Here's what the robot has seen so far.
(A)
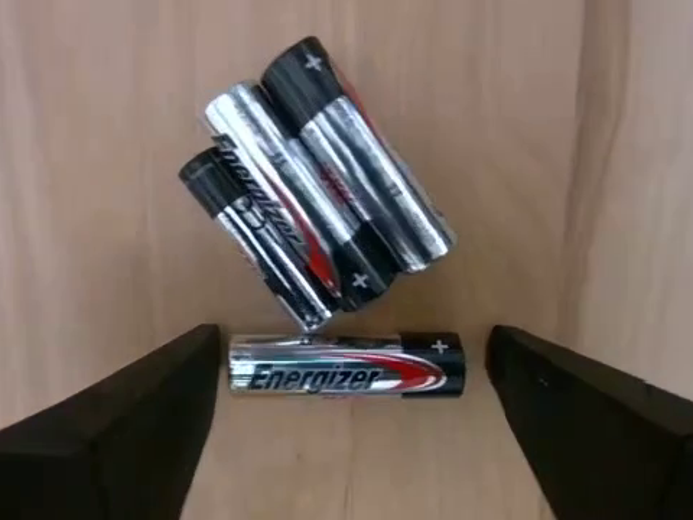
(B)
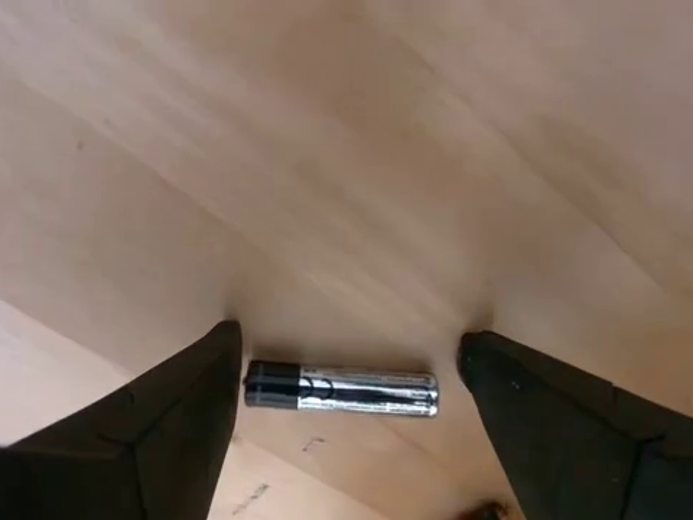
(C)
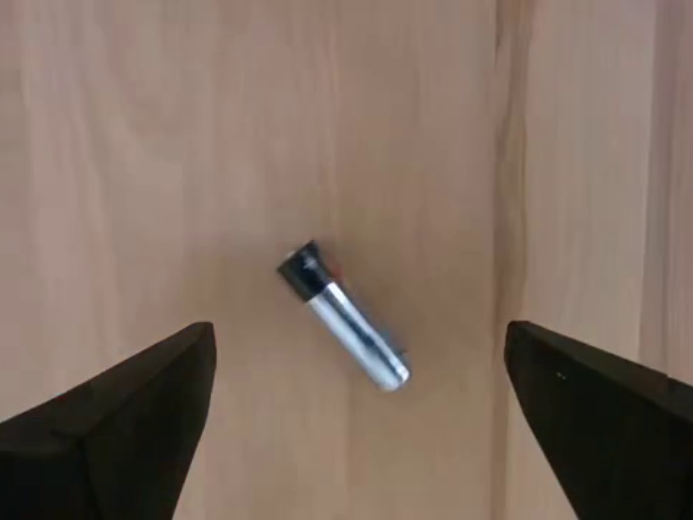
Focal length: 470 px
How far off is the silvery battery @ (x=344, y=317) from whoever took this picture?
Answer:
About 134mm
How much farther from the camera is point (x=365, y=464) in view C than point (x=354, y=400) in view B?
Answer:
52mm
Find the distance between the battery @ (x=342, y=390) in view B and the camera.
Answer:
About 100mm
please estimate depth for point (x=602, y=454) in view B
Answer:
About 65mm
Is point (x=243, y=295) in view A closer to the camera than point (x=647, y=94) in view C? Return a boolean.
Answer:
True
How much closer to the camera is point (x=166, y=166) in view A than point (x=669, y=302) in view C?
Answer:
61mm
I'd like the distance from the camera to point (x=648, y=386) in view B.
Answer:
About 107mm
